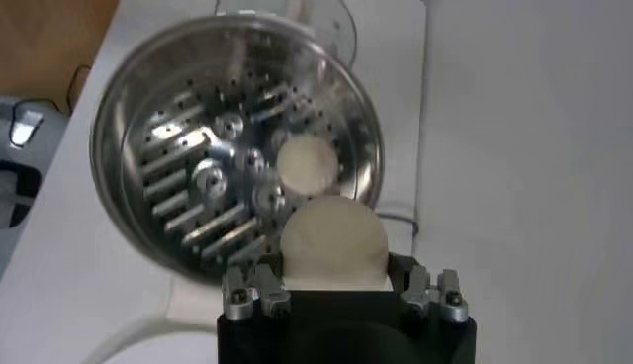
- Does the perforated floor at (199,187) lie beyond 28 inches of the camera? Yes or no?
- No.
- Which of pixel (149,330) and pixel (484,256) is at the greater distance from the camera?
- Pixel (484,256).
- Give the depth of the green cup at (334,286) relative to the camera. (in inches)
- I don't see the green cup anywhere in the frame.
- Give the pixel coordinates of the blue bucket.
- This photo doesn't show any blue bucket.
